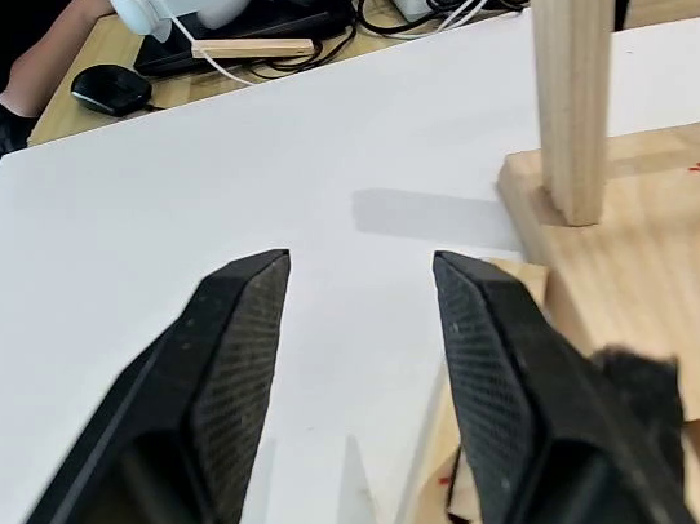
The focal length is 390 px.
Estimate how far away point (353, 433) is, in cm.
18.8
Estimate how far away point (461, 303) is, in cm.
8.0
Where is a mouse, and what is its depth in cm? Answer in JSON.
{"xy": [109, 88], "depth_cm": 43.7}
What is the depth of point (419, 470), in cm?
17.4
